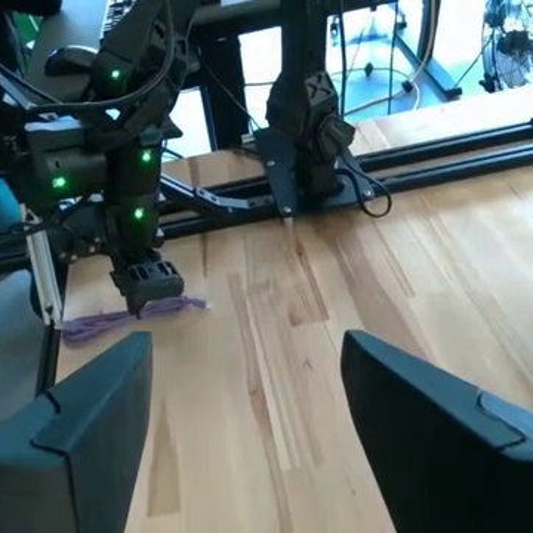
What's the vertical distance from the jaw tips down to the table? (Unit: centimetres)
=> About 35.4 cm.
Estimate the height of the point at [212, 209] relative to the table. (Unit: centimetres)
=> About 3.4 cm.
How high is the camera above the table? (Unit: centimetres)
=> About 44.8 cm.
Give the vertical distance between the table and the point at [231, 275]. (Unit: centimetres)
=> About 0.0 cm.
